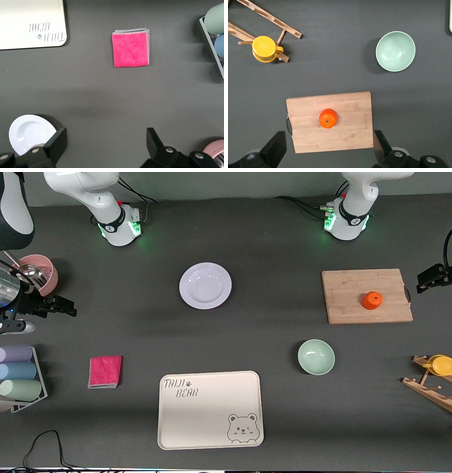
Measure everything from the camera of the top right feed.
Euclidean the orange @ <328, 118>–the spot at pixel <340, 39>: 29 cm
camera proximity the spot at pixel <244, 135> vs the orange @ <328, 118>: the orange @ <328, 118>
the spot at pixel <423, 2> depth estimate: 53 cm
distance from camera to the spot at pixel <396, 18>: 54 cm
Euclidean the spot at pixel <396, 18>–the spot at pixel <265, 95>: 58 cm
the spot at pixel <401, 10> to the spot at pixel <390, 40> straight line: 11 cm
